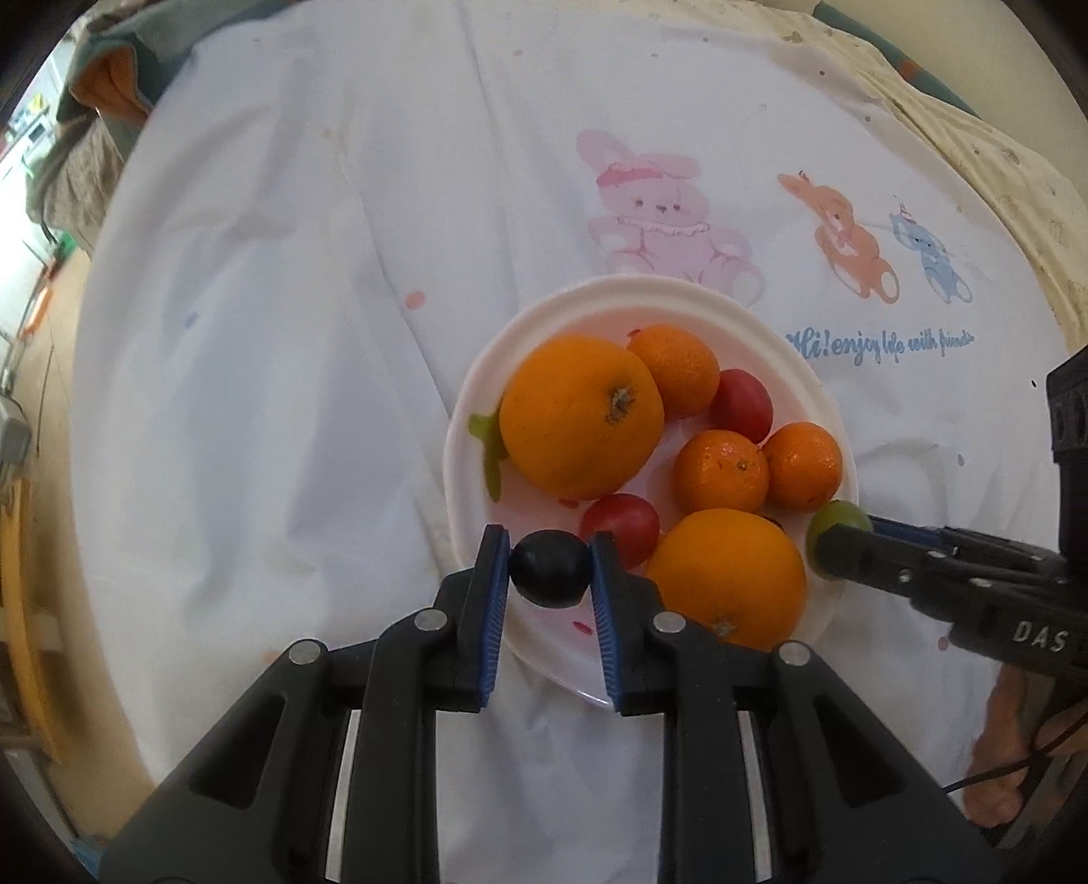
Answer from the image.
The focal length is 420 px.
Between saying the white cloth at (x=353, y=185) is on the photo's right and saying it is on the photo's left, which is accurate, the second or the first?
the second
In a top-bottom mirrored copy of this photo, which side shows the white cloth at (x=353, y=185), left or right?
left
